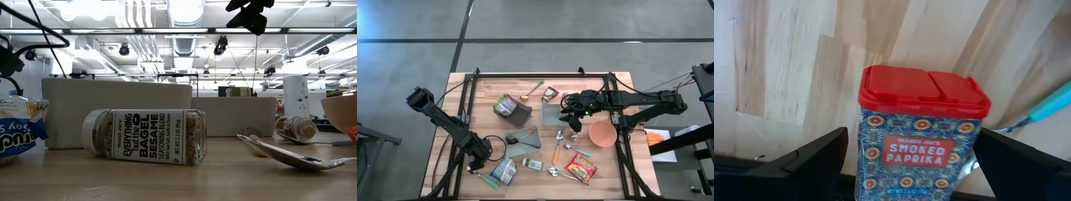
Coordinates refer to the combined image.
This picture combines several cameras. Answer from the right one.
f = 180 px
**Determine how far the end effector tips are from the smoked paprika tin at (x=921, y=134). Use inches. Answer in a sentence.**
The gap between the jaw tips and the smoked paprika tin at (x=921, y=134) is about 0.8 inches.

